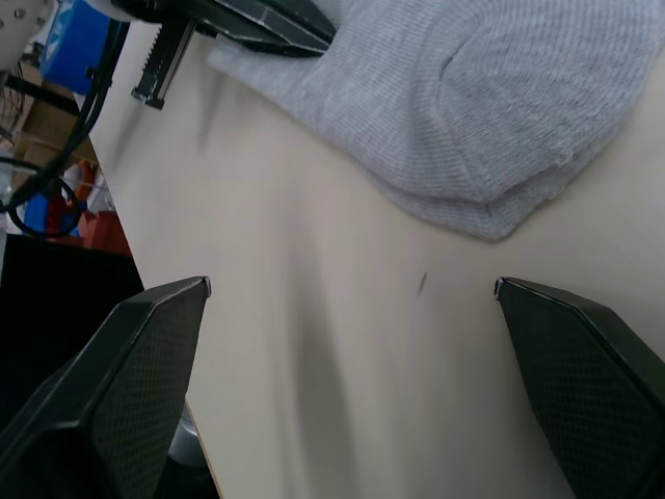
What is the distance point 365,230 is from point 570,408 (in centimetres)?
7.4

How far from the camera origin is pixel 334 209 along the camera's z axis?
0.139 m

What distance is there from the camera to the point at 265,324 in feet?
0.506

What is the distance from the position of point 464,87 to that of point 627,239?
0.047m

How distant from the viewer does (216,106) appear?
219 mm

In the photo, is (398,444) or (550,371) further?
(398,444)

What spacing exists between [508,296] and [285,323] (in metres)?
0.081

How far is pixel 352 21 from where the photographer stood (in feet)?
0.412

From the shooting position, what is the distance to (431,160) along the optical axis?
98 mm

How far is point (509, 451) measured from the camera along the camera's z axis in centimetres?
8.8

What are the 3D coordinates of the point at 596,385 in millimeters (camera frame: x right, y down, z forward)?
(43, 23, 65)

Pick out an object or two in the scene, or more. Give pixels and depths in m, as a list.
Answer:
- socks (488,114): 0.085 m

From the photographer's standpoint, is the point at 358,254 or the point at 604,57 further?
the point at 358,254

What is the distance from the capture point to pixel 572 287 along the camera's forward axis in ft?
0.289

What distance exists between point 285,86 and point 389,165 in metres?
0.057

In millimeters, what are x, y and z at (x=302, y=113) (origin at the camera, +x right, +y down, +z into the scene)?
(-10, -46, 141)

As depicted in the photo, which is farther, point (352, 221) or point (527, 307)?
point (352, 221)

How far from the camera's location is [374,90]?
0.116 meters
